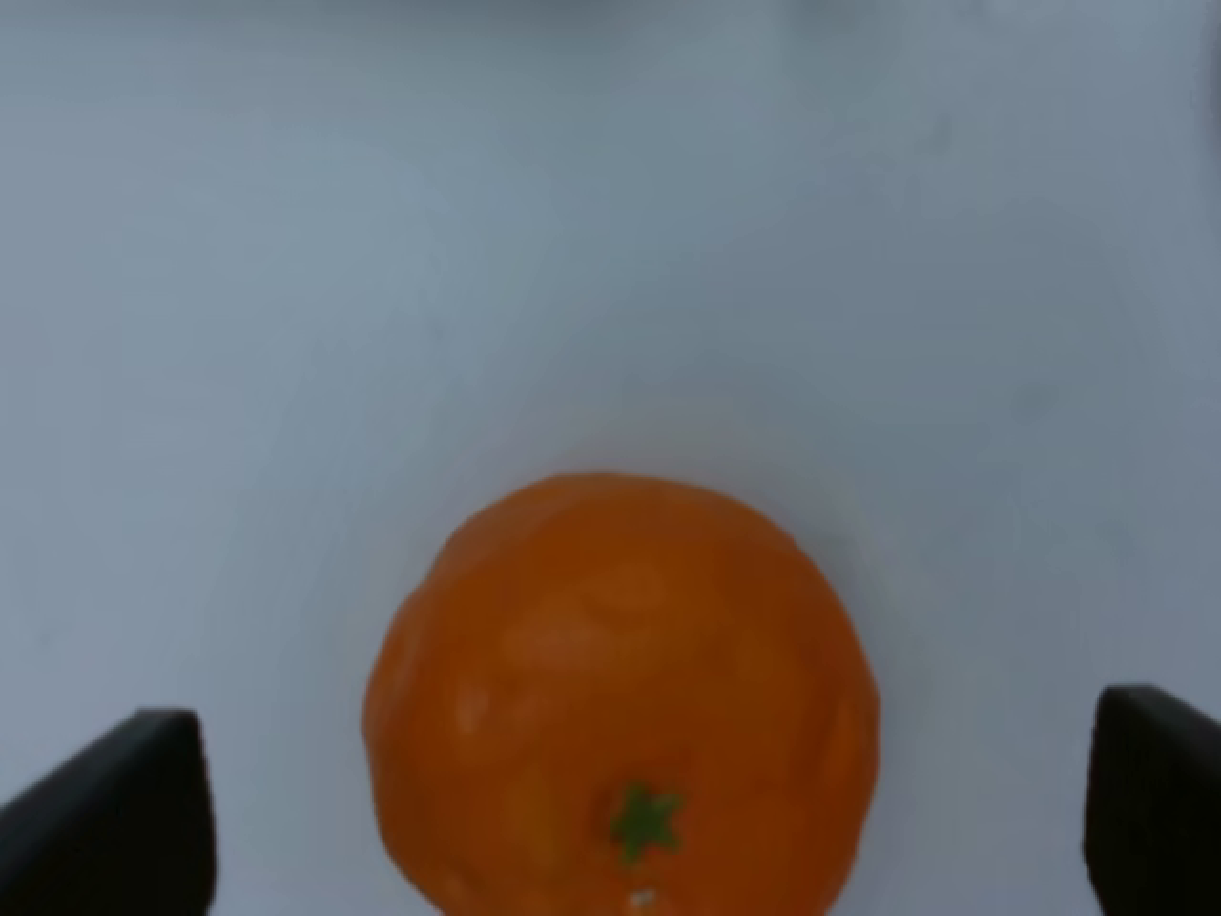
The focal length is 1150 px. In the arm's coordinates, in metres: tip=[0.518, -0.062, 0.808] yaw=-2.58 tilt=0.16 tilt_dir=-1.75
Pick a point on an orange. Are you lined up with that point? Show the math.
Orange: pixel (620, 686)
Going straight down, the gripper lands at: (632, 691)
Gap right in the picture: about -0.001 m
Gap up in the picture: about 0.001 m
Picture right, in the arm's axes = (cos(yaw), sin(yaw)) = (cos(-2.58), sin(-2.58)) = (-0.846, -0.533)
Picture up, in the arm's axes = (-sin(yaw), cos(yaw)) = (0.533, -0.846)
Move = gap right * picture right + gap up * picture up = -0.001 * (-0.846, -0.533) + 0.001 * (0.533, -0.846) = (0.001, 0.000) m
Target = tip + move = (0.518, -0.062) + (0.001, 0.000) = (0.519, -0.062) m
Length of the move = sqrt(0.001^2 + 0.000^2) = 0.001 m
Lined up (within 0.02 m)? 0.001 < 0.02, so yes
